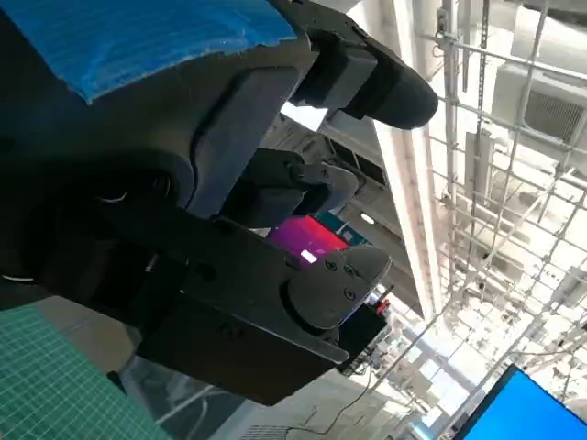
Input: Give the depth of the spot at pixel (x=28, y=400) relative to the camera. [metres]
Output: Along the camera's viewing axis, the spot at pixel (x=28, y=400) is 0.311 m out.
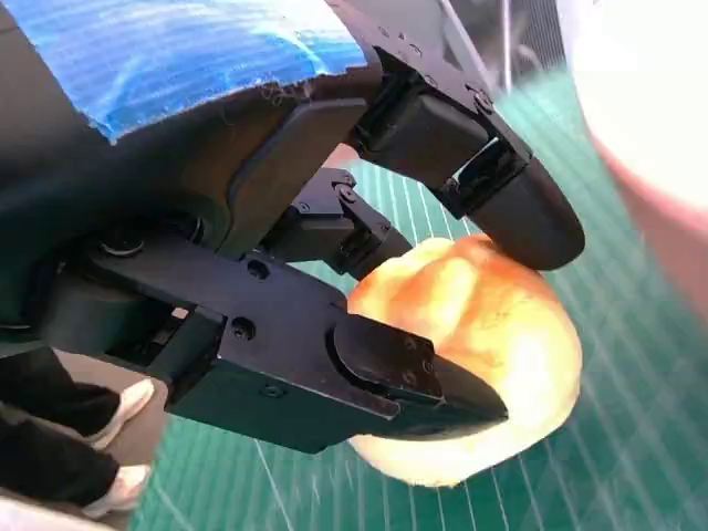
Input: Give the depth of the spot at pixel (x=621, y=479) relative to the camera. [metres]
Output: Along the camera's viewing axis, the spot at pixel (x=621, y=479) is 0.126 m out.
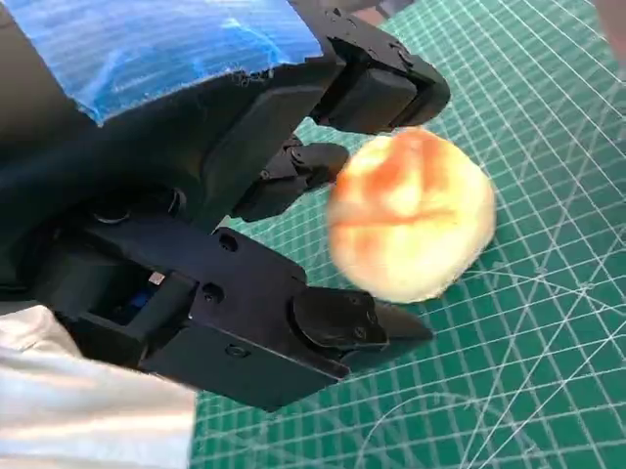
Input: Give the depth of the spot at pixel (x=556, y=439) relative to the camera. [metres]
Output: Along the camera's viewing axis, the spot at pixel (x=556, y=439) is 0.123 m out.
